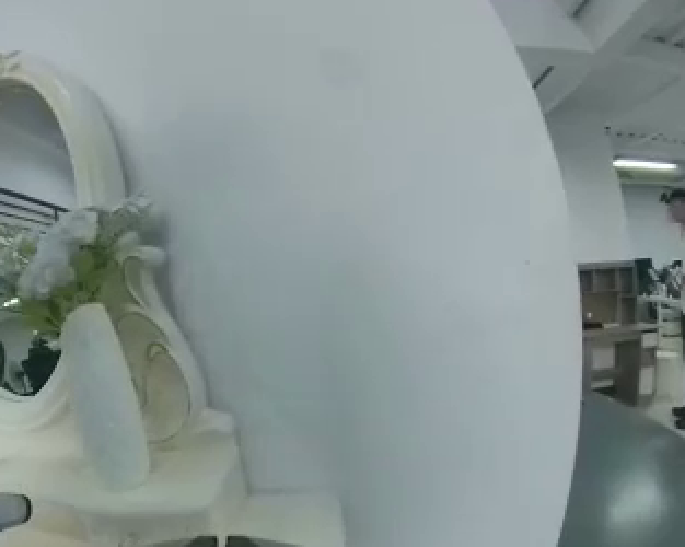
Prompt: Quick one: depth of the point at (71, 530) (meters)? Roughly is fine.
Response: Looks like 0.25 meters.

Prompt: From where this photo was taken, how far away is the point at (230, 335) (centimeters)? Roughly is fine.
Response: Looks like 40 centimeters.

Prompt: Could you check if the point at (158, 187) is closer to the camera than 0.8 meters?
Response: yes

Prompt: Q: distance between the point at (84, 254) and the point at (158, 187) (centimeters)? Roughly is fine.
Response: Close to 19 centimeters.

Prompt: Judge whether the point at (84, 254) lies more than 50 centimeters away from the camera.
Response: no

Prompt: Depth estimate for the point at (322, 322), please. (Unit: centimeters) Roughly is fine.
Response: I'd say 41 centimeters.

